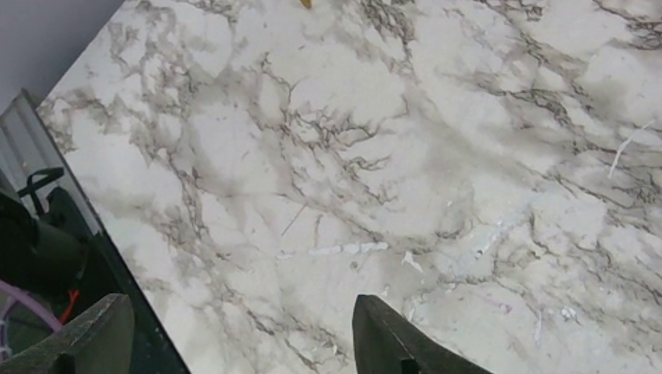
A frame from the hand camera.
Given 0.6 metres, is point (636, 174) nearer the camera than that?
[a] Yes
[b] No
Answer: a
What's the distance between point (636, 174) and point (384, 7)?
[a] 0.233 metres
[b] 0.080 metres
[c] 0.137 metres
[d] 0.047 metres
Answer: a
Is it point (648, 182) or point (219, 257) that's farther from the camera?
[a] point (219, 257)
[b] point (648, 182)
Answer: a
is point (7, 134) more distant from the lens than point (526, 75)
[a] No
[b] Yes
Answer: b
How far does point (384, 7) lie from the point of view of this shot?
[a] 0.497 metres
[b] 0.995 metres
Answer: a
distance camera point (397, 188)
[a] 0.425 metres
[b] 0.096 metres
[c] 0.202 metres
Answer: a
